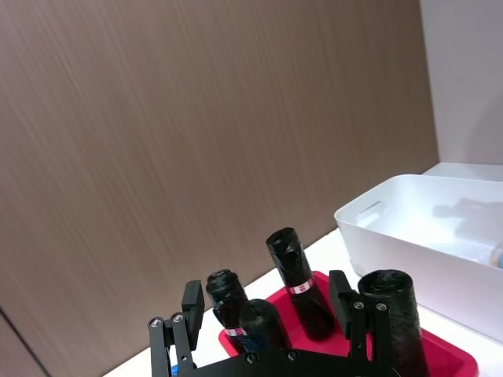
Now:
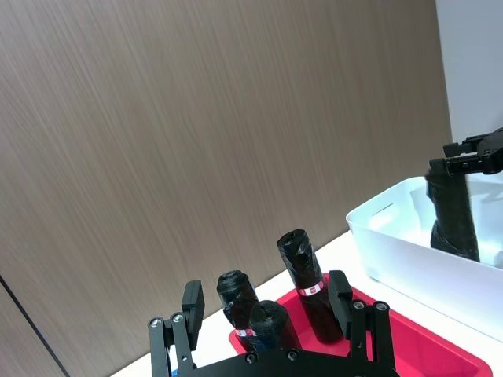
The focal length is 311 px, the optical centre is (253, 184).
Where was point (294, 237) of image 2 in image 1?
[283, 235]
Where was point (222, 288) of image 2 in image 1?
[211, 288]
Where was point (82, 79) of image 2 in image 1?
[65, 76]
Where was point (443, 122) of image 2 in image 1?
[428, 121]
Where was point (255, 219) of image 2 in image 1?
[244, 218]
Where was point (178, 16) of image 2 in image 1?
[164, 12]
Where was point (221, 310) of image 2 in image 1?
[210, 310]
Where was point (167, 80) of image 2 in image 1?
[154, 78]
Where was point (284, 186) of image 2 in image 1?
[272, 185]
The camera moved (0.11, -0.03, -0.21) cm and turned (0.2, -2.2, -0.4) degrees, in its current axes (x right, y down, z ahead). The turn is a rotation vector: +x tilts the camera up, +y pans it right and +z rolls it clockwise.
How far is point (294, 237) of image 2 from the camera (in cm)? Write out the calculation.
Same point in image 1: (283, 235)
Lens distortion: small
With the camera's turn undone = (283, 235) rotated by (-0.2, 2.2, 0.4) degrees = (295, 237)
Parallax in x = 295 - 294 = 1 px, too small to triangulate
Estimated depth: about 41.0 cm
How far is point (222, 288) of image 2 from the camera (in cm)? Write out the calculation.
Same point in image 1: (211, 288)
Lens distortion: small
With the camera's turn undone = (211, 288) rotated by (-0.2, 2.2, 0.4) degrees = (222, 288)
Parallax in x = 222 - 222 = 0 px, too small to triangulate
Estimated depth: about 36.8 cm
